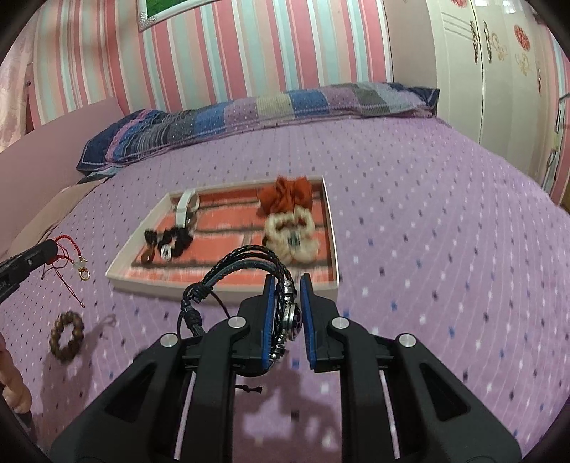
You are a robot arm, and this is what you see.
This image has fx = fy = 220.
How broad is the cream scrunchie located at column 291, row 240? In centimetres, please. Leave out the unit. 6.4
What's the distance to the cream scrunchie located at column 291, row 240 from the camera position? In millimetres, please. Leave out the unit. 284
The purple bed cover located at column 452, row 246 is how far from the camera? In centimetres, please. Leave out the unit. 24.5
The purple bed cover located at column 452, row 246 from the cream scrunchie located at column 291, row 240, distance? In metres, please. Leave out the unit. 0.232
